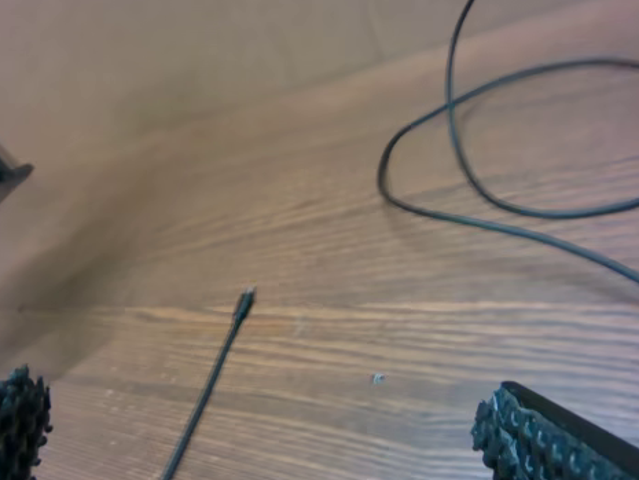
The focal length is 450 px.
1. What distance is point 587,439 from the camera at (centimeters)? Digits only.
7
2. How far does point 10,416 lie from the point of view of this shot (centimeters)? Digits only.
7
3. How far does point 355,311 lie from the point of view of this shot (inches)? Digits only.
12
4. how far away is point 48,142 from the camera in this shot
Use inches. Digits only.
33
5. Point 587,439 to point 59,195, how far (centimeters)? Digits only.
81
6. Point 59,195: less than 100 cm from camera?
yes
